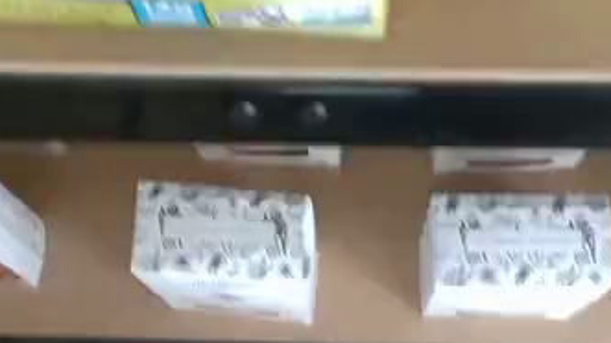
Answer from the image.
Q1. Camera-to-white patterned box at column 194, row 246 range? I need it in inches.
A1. about 30.0 inches

